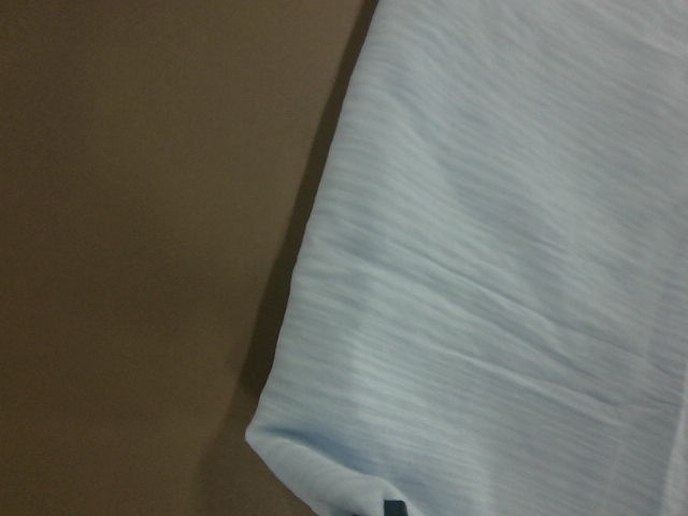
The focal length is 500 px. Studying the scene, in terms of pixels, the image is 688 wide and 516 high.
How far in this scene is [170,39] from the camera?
242 millimetres

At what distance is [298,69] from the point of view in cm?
26.5

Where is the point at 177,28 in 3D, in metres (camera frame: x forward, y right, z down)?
(0.243, -0.081, -0.113)

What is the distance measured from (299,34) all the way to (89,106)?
11.2 centimetres

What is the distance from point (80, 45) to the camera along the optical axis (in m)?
0.228

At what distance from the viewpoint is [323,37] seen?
27.0 cm

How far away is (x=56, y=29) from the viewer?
225 mm

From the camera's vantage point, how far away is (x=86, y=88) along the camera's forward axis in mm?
229

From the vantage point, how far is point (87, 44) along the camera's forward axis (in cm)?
22.9

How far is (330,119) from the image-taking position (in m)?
0.268

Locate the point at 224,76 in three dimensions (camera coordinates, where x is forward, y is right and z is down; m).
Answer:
(0.251, -0.060, -0.092)

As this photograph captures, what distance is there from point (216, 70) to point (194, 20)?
26 millimetres

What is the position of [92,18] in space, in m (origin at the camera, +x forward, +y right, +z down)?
(0.229, -0.116, -0.112)

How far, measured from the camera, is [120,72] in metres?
0.234

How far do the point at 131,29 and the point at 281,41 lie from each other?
2.86 inches
